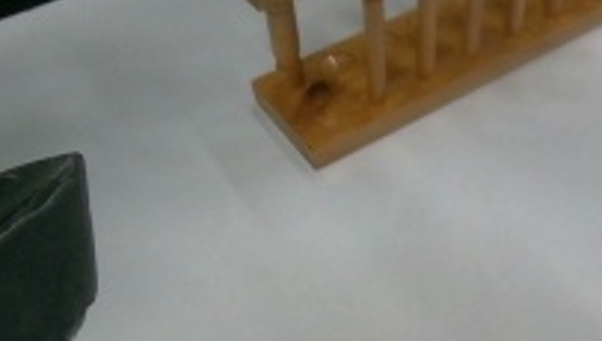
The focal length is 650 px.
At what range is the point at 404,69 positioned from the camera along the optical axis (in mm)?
337

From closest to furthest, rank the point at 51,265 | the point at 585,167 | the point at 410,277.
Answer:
the point at 51,265, the point at 410,277, the point at 585,167

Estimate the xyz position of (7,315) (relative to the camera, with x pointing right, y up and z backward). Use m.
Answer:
(-0.031, -0.015, -0.070)

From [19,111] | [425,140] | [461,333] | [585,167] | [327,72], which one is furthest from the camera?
[19,111]

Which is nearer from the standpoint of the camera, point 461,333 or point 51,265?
point 51,265

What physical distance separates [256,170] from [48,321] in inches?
9.67

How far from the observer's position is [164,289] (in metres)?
0.28

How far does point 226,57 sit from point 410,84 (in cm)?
12.2

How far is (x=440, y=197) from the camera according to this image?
0.29 metres

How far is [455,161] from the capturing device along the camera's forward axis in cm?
30.8

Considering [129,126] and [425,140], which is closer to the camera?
[425,140]

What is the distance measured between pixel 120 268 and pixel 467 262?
150mm

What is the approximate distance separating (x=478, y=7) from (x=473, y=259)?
0.13m

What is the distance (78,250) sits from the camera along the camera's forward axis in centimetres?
8.4

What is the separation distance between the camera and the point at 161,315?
10.66 inches

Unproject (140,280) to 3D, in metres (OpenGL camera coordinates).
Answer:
(-0.068, -0.047, -0.285)

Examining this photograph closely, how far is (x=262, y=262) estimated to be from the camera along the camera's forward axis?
28.3 centimetres

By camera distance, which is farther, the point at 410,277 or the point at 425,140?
the point at 425,140

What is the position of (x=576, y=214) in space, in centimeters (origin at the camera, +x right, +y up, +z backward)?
(12.1, -1.9, -27.7)

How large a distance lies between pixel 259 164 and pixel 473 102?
0.12 metres

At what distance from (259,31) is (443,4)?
117mm

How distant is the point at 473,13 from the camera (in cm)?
31.7

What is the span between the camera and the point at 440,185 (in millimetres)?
299
